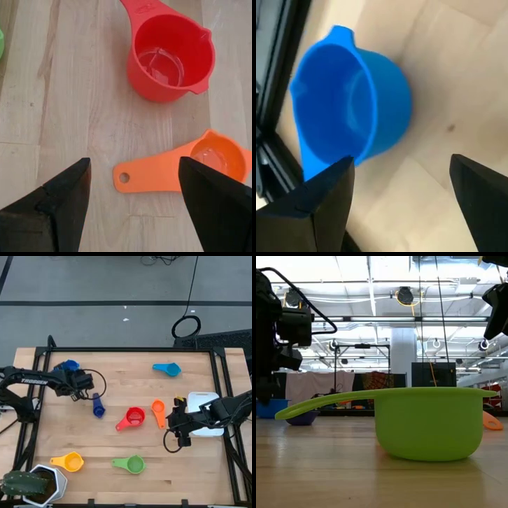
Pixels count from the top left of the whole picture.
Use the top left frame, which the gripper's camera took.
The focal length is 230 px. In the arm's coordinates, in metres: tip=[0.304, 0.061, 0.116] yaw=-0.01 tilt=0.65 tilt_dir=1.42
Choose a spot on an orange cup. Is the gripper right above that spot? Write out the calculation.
Orange cup: at (219, 157)
Where the gripper would land: (110, 179)
Error right in the image ≈ 0.115 m
Error up in the image ≈ 0.022 m
Image right, in the arm's axes = (cos(yaw), sin(yaw)) = (cos(-0.01), sin(-0.01)) = (1.000, -0.010)
Image up, in the arm's axes = (-sin(yaw), cos(yaw)) = (0.010, 1.000)
Move = error right · image right + error up · image up = 0.115 · (1.000, -0.010) + 0.022 · (0.010, 1.000) = (0.115, 0.021) m
Goal = tip + move = (0.304, 0.061) + (0.115, 0.021) = (0.419, 0.082) m
Distance to move = √(0.115² + 0.021²) = 0.117 m
Lined up (within 0.02 m)? 0.117 ≥ 0.02, so no
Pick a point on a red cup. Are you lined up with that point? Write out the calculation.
Red cup: at (171, 56)
Where the gripper would land: (110, 179)
Error right in the image ≈ 0.073 m
Error up in the image ≈ 0.142 m
Image right, in the arm's axes = (cos(yaw), sin(yaw)) = (cos(-0.01), sin(-0.01)) = (1.000, -0.010)
Image up, in the arm's axes = (-sin(yaw), cos(yaw)) = (0.010, 1.000)
Move = error right · image right + error up · image up = 0.073 · (1.000, -0.010) + 0.142 · (0.010, 1.000) = (0.074, 0.141) m
Goal = tip + move = (0.304, 0.061) + (0.074, 0.141) = (0.378, 0.202) m
Distance to move = √(0.074² + 0.141²) = 0.159 m
Lined up (within 0.02 m)? 0.159 ≥ 0.02, so no
